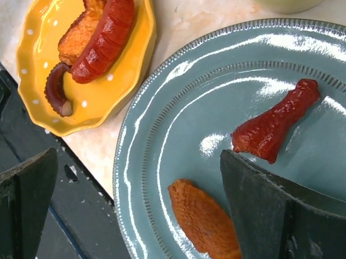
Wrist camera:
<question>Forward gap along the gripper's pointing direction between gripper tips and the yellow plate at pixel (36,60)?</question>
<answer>19.0 cm.</answer>
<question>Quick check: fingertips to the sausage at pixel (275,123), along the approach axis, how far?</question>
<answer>2.4 cm.</answer>
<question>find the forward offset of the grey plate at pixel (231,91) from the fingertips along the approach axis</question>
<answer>6.3 cm.</answer>
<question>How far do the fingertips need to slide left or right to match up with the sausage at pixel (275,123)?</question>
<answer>Right: 8.4 cm.</answer>
